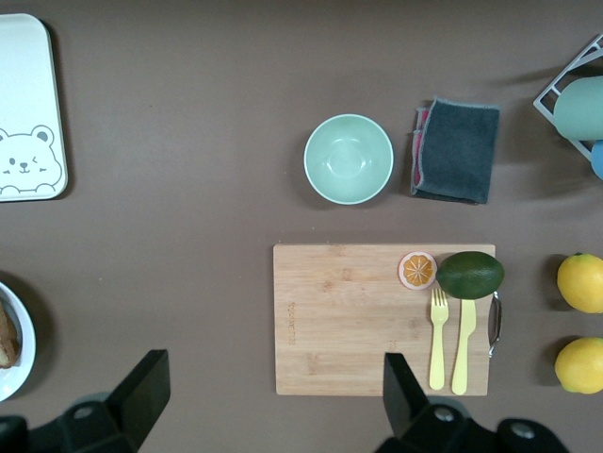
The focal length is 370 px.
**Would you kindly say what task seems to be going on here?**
A robot seems to be getting ready to handle or arrange kitchen items on a table, though it isn't holding anything yet.

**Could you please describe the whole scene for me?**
Kitchen items and food are spread over a plain grey-brown surface, seen from above. A wooden board holds a citrus slice, a dark green fruit and a yellow fork and knife, with a green bowl, folded cloths, a white tray, a plate of bread, two lemons and part of a rack around it. Two black gripper parts show at the bottom edge.

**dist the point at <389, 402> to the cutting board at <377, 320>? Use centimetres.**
42.8 cm

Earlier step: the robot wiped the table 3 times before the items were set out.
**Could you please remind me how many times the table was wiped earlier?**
3 times.

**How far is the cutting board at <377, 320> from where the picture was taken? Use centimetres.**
55.2 cm

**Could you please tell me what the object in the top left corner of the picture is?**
It is a white tray with a cartoon bear drawn on it.

